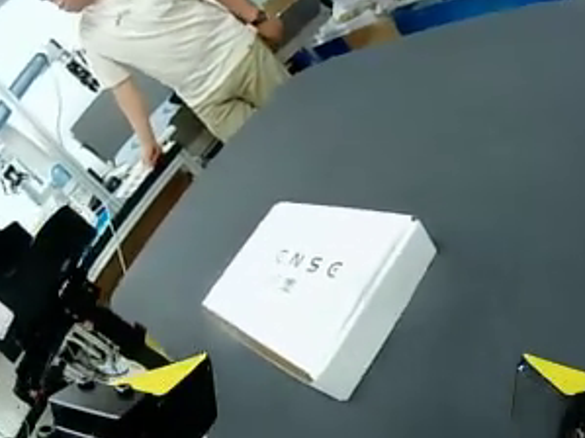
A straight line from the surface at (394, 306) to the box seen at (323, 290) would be 53mm long.
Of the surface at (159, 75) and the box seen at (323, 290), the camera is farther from the surface at (159, 75).
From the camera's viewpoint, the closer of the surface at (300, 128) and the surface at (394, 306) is the surface at (394, 306).
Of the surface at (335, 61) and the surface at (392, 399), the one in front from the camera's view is the surface at (392, 399).
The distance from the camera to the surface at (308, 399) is 294mm.
